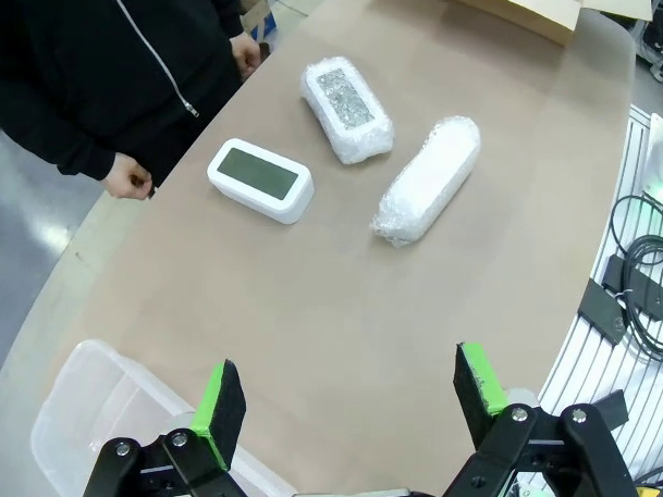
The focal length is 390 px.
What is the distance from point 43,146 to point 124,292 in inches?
11.36

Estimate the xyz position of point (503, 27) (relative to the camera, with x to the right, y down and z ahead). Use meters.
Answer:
(0.314, -0.402, 0.591)

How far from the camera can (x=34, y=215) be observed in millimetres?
1665

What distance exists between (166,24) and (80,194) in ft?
4.906

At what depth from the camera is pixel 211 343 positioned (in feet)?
1.560

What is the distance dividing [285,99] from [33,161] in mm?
2080

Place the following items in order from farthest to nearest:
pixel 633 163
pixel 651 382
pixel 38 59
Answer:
pixel 633 163, pixel 651 382, pixel 38 59

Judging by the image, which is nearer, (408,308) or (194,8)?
(408,308)

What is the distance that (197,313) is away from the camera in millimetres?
489

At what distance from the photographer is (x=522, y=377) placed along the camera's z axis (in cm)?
41.8

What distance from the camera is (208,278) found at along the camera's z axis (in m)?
0.503

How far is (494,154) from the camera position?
51.2 centimetres

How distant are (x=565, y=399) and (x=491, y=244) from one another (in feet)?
1.012

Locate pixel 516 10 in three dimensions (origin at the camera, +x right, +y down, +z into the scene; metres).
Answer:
(0.329, -0.422, 0.554)

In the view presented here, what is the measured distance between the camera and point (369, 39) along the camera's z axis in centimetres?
60.7

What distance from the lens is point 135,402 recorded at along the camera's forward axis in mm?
461

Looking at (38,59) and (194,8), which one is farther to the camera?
(194,8)

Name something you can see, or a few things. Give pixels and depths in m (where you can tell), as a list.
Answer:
- clear plastic tub (98, 415)
- dark screen (260, 178): 0.489 m
